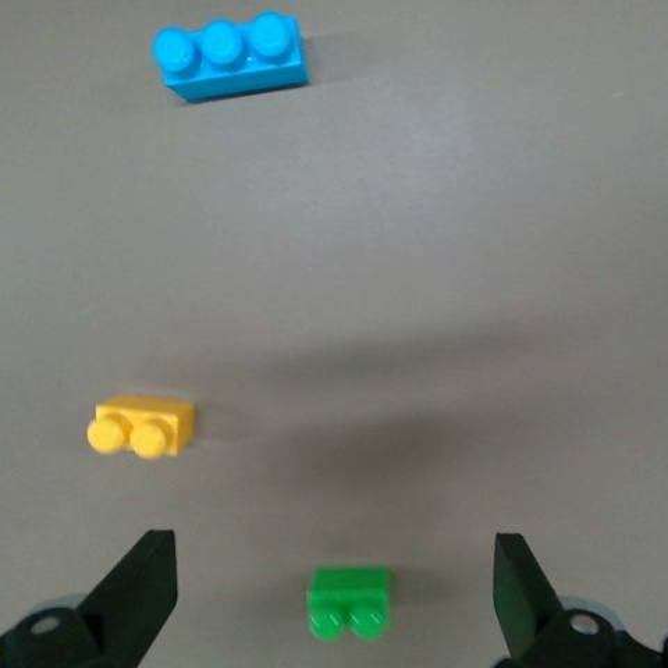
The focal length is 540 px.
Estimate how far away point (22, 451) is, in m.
0.448
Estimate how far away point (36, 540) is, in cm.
46.2
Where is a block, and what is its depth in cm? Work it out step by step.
Position in the image: (223, 59)
Opposite edges: (161, 67), (301, 45)
Size in pixels = √((301 − 161)² + (67 − 45)²) = 142 px
Actual size ≈ 9.3 cm
Depth = focal length × actual size / size in pixels = 540 × 9.3 / 142 = 35.4 cm
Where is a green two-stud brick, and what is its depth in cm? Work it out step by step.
Position in the image: (347, 597)
Opposite edges: (308, 605), (388, 602)
Size in pixels = √((388 − 308)² + (605 − 602)²) = 80 px
Actual size ≈ 6.4 cm
Depth = focal length × actual size / size in pixels = 540 × 6.4 / 80 = 43.2 cm
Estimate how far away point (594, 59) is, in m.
0.386
